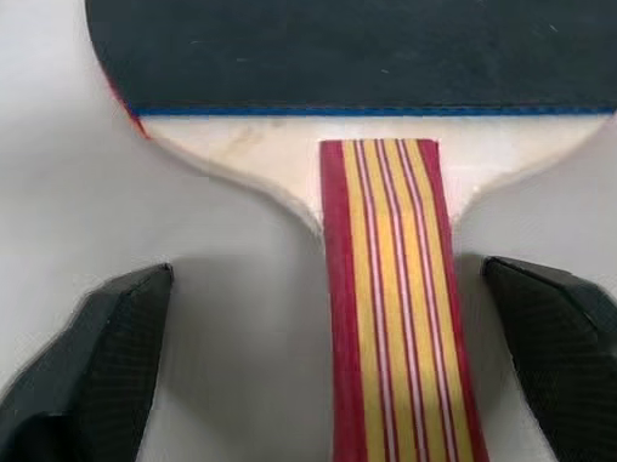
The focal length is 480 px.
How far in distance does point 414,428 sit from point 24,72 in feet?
0.381

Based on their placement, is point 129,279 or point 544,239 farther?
point 544,239

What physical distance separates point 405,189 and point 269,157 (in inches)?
1.14

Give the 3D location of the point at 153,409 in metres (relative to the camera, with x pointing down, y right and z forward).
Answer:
(0.035, -0.031, 0.092)

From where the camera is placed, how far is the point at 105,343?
6.7cm

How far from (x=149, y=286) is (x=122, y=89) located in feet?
0.151

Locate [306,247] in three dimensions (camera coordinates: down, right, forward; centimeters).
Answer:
(0.4, -0.1, 10.9)

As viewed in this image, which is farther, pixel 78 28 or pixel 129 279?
pixel 78 28

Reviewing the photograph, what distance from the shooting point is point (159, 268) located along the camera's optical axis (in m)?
0.105

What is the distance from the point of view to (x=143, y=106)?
105mm

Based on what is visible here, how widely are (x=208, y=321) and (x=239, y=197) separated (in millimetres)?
29

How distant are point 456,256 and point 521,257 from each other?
21 millimetres

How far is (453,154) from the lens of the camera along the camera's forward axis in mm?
106

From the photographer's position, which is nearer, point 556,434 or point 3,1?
point 556,434

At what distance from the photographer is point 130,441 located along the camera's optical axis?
0.245 feet

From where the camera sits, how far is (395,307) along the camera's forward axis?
8.6 cm

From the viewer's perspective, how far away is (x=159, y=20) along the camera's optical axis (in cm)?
10.6

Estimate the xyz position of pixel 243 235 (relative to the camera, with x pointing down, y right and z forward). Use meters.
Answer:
(0.001, -0.015, 0.108)

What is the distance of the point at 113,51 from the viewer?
0.103 metres

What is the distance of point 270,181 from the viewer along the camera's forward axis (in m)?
0.100

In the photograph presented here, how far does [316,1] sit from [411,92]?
31mm
